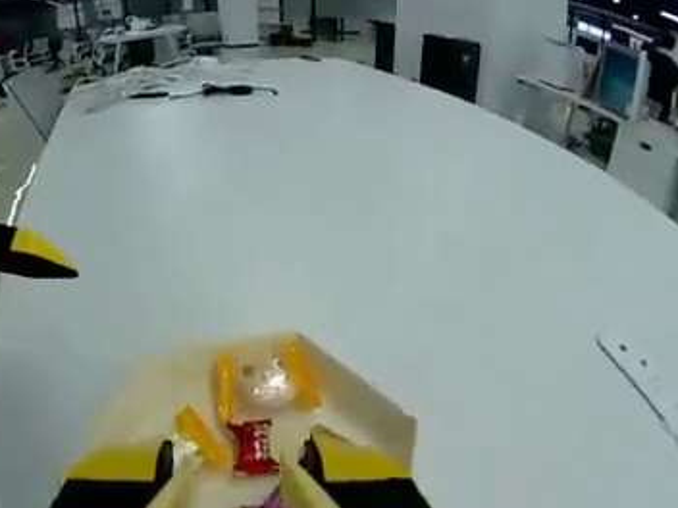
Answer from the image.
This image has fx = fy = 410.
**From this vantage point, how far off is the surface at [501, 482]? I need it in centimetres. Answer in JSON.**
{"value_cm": 24.5}

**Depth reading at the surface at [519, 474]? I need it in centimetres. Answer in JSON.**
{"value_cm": 25.0}

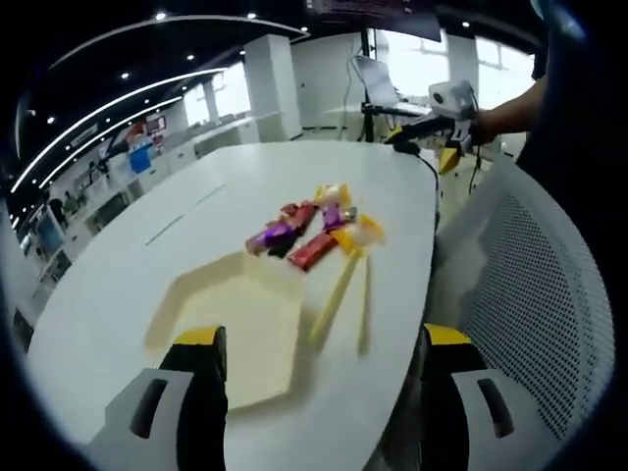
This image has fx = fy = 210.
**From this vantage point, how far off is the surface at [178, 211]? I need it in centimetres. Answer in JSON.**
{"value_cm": 49.9}

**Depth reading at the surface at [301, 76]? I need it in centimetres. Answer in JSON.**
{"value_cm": 381.9}

